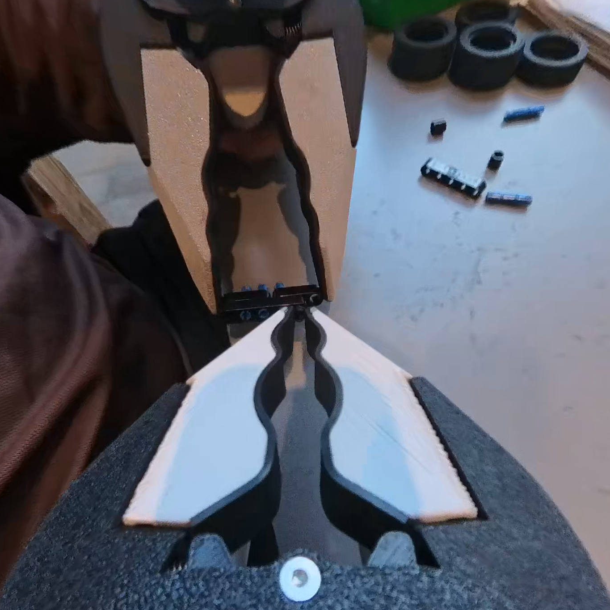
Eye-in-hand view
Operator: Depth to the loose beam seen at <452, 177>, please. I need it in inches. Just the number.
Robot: 8.9
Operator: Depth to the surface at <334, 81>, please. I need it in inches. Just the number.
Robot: 6.2
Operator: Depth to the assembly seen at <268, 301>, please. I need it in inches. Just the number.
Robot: 6.4
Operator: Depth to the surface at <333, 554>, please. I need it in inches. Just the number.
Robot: 5.2
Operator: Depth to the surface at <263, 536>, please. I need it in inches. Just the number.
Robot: 5.4
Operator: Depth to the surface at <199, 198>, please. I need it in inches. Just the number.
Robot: 6.0
